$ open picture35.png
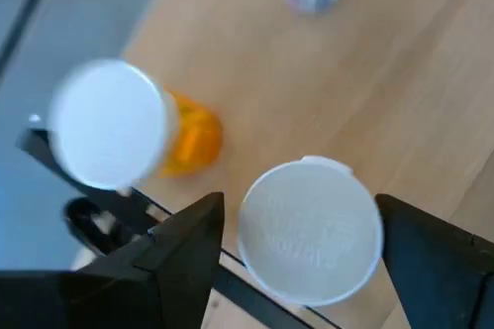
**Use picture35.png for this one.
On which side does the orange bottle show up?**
left

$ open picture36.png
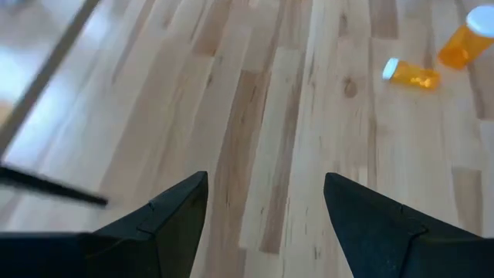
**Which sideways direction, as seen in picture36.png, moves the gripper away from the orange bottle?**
left

